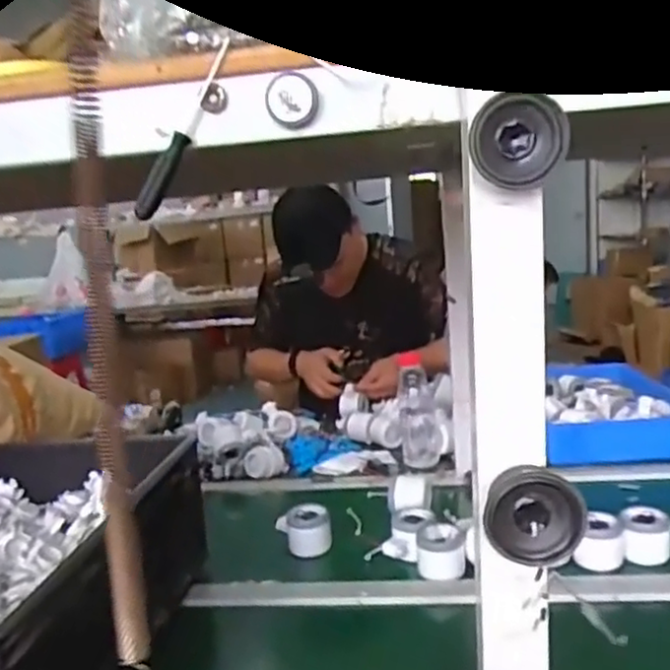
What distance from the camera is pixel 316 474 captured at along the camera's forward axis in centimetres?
120.2

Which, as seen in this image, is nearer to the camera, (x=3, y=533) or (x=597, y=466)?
(x=3, y=533)

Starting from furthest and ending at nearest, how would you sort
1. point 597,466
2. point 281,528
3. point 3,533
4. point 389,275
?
point 389,275 → point 597,466 → point 281,528 → point 3,533

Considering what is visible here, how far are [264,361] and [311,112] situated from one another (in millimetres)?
1377

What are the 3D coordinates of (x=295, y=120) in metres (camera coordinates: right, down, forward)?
(-0.024, -0.130, 0.424)

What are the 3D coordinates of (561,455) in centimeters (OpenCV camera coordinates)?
(38.1, 20.3, 118.2)

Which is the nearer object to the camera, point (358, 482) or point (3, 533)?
point (3, 533)

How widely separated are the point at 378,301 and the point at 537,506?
50.58 inches

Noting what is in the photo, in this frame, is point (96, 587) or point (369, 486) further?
point (369, 486)

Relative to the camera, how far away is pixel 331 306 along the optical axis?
1.619m

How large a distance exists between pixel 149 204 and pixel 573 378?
123.0cm

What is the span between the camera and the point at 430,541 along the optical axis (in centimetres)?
87.1

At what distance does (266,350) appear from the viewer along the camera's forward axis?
1.768m

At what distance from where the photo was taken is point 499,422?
1.350ft

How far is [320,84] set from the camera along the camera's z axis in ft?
1.400

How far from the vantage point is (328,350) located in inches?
63.90

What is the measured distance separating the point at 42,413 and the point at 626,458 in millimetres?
967

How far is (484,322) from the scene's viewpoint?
404 millimetres

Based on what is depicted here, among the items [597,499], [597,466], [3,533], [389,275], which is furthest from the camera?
[389,275]

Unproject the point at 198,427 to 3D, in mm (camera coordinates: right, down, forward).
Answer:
(-251, 170, 1291)

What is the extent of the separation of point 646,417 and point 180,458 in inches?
31.29

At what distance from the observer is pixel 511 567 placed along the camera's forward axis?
0.425m

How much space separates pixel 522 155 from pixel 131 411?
46.94 inches
